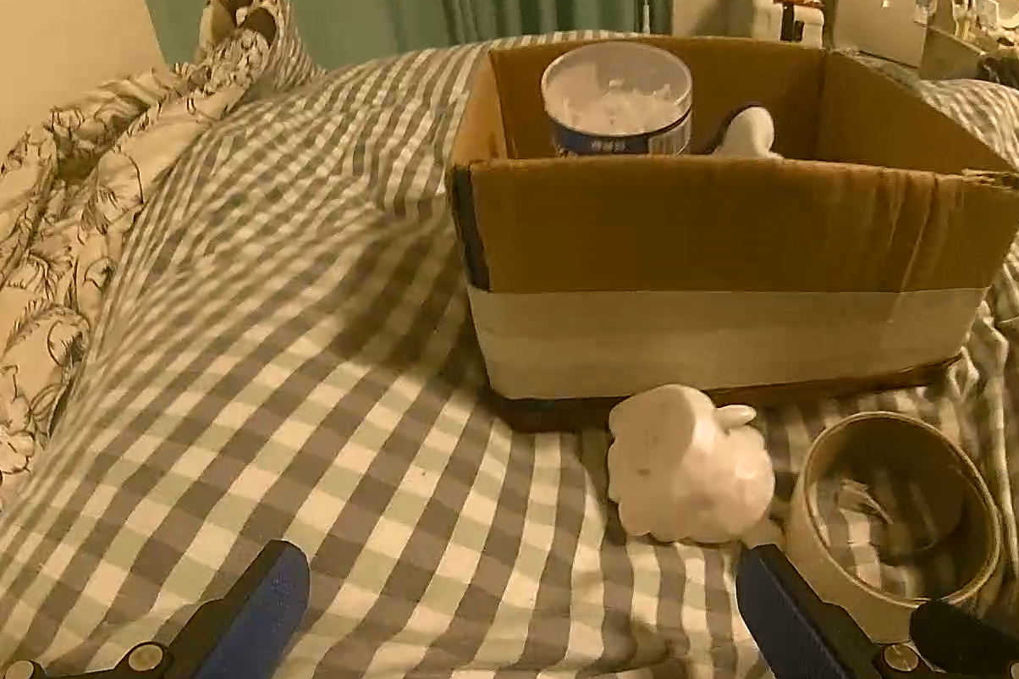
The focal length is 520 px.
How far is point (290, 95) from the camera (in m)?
0.434
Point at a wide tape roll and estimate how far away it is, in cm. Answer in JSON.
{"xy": [887, 440], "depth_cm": 17.1}
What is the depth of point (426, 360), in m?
0.195
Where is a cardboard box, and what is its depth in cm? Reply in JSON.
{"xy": [835, 268], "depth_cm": 14.0}
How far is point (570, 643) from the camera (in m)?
0.120
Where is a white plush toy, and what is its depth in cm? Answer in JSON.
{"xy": [690, 471], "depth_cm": 15.3}
